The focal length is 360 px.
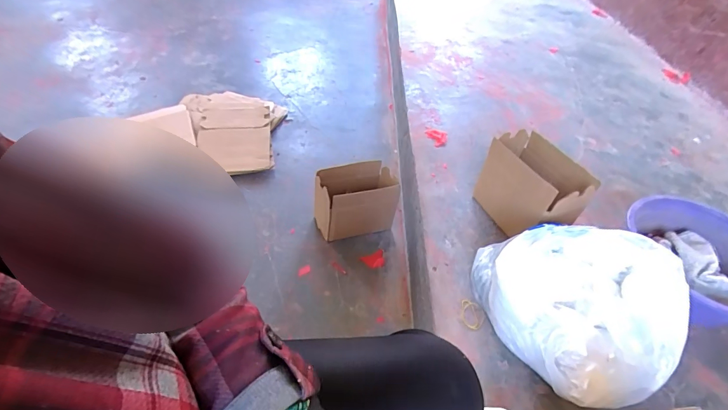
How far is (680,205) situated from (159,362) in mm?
1016

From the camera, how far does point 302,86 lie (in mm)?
1605

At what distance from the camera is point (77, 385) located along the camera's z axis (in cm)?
16.9

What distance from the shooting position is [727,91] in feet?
4.26

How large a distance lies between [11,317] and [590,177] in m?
0.82

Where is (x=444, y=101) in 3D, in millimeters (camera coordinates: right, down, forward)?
(274, -356, 1230)

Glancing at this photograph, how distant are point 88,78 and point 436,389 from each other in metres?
2.00

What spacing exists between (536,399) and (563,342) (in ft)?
0.45

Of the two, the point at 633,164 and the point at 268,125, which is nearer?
the point at 633,164

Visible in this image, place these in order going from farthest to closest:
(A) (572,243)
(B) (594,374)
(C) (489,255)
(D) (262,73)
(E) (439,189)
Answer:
(D) (262,73) > (E) (439,189) > (C) (489,255) > (A) (572,243) > (B) (594,374)

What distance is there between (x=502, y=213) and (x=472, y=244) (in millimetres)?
99

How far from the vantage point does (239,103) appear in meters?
1.38

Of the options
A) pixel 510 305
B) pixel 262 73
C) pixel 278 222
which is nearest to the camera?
pixel 510 305

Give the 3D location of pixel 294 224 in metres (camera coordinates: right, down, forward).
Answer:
(-0.207, 0.055, 1.062)

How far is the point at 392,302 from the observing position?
905 mm

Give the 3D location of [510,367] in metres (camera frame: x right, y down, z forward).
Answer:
(0.256, 0.283, 0.642)

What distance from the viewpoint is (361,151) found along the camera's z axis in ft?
4.46

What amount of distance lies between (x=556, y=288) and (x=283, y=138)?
103.1 centimetres

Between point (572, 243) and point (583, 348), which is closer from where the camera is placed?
point (583, 348)

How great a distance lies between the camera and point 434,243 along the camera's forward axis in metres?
0.80

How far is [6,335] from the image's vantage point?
156mm

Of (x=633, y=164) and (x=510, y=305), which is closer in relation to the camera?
(x=510, y=305)

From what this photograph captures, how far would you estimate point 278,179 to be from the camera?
3.942 feet
